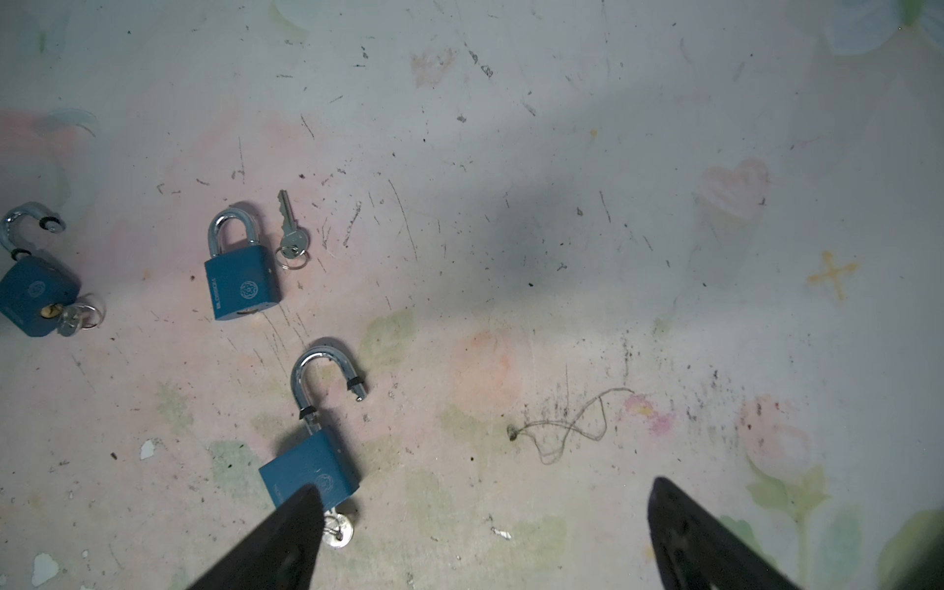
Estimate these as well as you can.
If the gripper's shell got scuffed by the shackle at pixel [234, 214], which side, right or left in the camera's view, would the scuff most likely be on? left
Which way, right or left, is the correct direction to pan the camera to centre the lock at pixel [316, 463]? left
